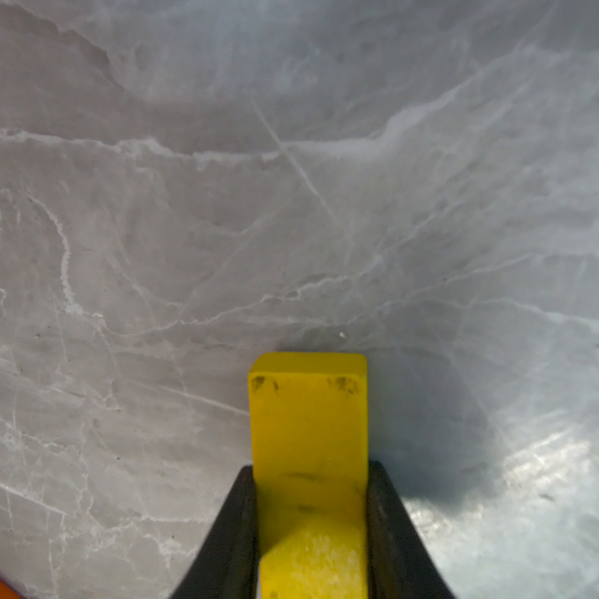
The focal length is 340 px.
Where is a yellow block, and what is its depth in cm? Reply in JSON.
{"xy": [307, 390], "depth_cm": 8.1}
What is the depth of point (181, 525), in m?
0.120
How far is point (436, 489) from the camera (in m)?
0.093
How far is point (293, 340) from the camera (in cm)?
9.8
